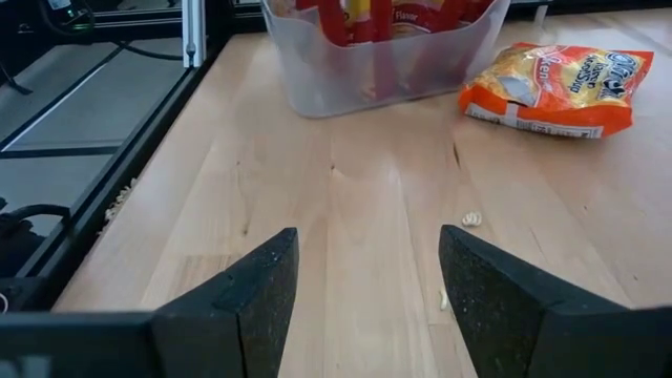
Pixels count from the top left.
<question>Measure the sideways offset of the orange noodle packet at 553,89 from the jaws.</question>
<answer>The TCP must translate sideways to align with the orange noodle packet at 553,89, by 6 in to the right.</answer>
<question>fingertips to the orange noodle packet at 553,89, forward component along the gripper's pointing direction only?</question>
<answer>The fingertips would come level with the orange noodle packet at 553,89 after a forward move of 6 in.</answer>
